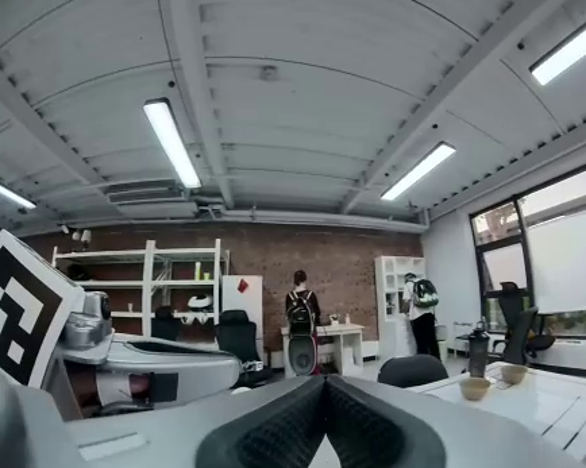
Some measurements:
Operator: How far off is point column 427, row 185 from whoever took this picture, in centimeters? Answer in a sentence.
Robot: The camera is separated from point column 427, row 185 by 287.4 centimeters.
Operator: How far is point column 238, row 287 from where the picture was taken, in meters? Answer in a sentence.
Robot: The distance from the camera to point column 238, row 287 is 2.617 meters.
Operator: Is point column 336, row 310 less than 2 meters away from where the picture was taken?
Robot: nope
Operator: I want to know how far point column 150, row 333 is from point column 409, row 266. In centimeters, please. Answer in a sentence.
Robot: The distance from point column 150, row 333 to point column 409, row 266 is 427.5 centimeters.
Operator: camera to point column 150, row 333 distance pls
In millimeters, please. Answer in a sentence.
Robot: From where the picture was taken, point column 150, row 333 is about 2218 millimeters away.
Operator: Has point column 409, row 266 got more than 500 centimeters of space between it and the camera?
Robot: nope
